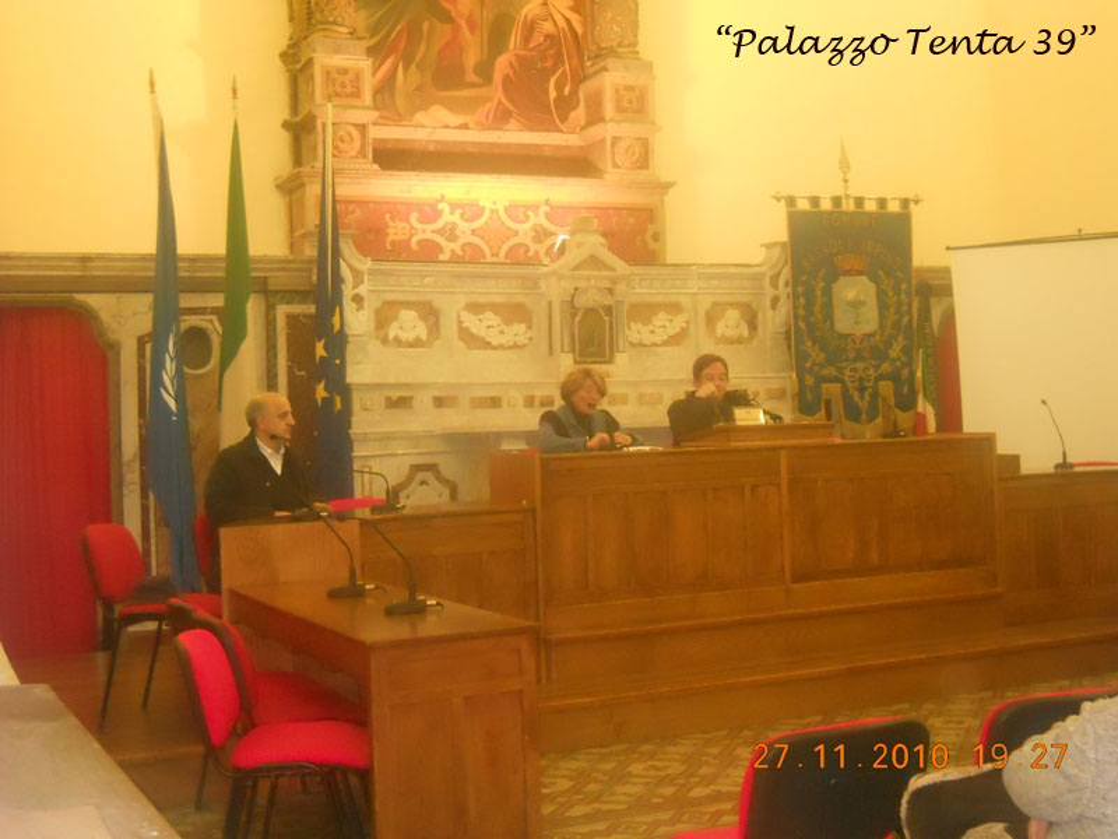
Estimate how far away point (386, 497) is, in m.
6.560
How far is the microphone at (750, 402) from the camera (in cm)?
765.0
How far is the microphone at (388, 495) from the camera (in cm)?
662.0
